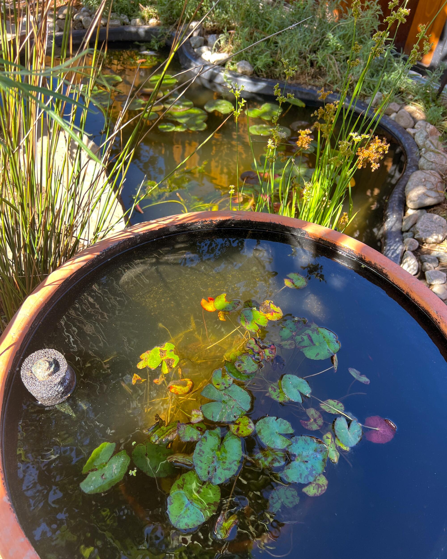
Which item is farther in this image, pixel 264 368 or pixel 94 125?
pixel 94 125

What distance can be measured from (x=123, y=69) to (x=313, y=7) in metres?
1.85

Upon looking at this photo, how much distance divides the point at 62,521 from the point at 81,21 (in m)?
4.80

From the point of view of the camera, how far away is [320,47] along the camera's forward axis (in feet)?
10.7

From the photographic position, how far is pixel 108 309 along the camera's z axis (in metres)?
1.21

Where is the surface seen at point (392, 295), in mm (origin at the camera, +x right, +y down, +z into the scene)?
(561, 54, 1271)

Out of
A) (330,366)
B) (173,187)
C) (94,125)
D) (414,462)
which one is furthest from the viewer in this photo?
(94,125)

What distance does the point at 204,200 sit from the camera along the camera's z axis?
93.4 inches

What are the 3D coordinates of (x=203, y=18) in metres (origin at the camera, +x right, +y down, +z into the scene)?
(-0.05, -0.73, 1.06)

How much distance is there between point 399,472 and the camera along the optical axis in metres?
0.93

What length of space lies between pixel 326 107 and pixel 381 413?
104 centimetres

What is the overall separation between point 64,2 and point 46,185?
428 cm

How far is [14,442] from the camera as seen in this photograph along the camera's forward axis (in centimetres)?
91

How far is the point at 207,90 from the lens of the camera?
133 inches

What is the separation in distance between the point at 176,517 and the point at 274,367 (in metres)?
0.47

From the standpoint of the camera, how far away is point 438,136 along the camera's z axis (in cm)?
262

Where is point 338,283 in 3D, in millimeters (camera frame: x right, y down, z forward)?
(399, 13, 1322)

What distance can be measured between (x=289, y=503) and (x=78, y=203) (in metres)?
1.14

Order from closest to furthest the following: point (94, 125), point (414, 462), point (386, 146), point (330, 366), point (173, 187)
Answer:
point (414, 462) → point (330, 366) → point (386, 146) → point (173, 187) → point (94, 125)

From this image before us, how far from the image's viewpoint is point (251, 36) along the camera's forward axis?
3520 millimetres

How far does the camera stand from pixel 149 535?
0.83 m

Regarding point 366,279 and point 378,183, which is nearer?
point 366,279

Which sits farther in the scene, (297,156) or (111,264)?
(297,156)
